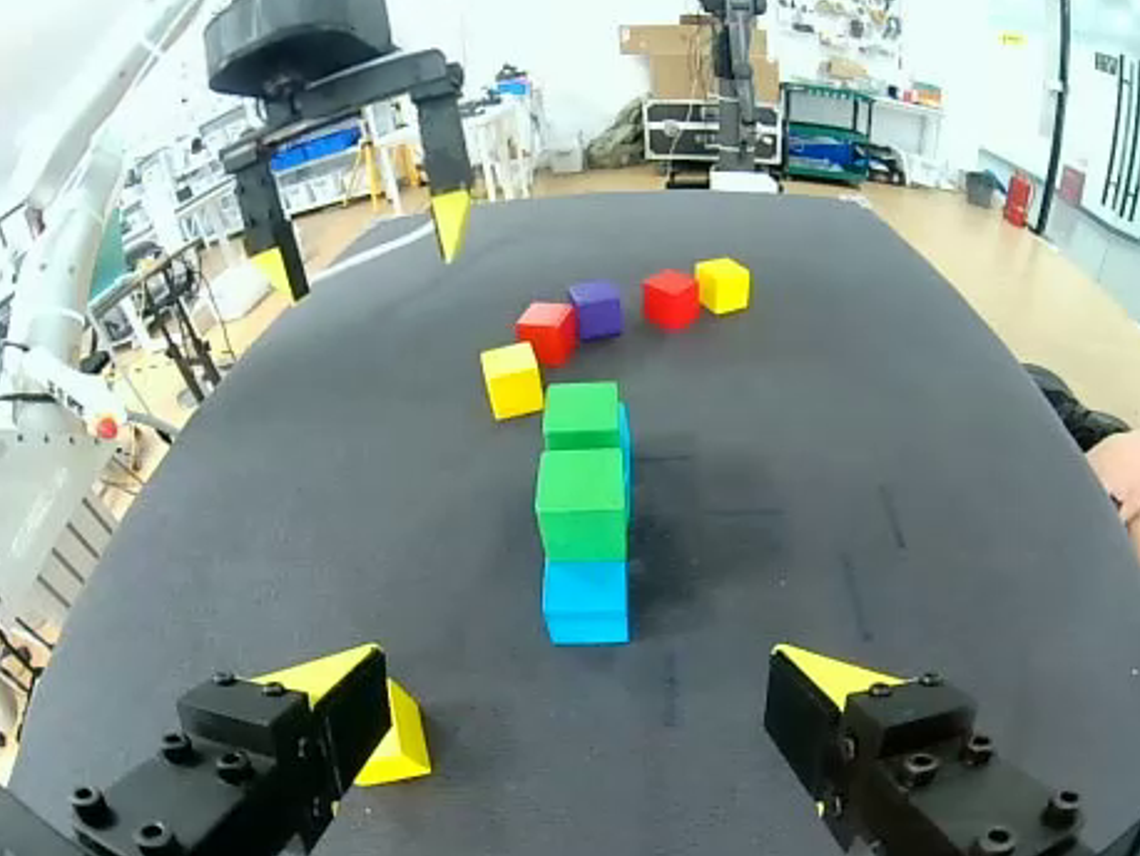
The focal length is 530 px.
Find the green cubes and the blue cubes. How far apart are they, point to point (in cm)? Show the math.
Green cubes: pixel (583, 501), depth ≈ 17.6 cm
Blue cubes: pixel (586, 600), depth ≈ 18.4 cm
Difference across the image ≈ 3.6 cm
Depth difference = 18.4 − 17.6 = 0.8 cm
Total distance = √(difference across the image² + depth difference²) = √(3.6² + 0.8²) = 3.7 cm
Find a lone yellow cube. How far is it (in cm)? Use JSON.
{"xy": [399, 750], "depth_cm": 14.5}
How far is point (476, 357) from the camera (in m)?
0.355
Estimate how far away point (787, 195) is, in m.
0.589
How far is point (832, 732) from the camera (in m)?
0.072
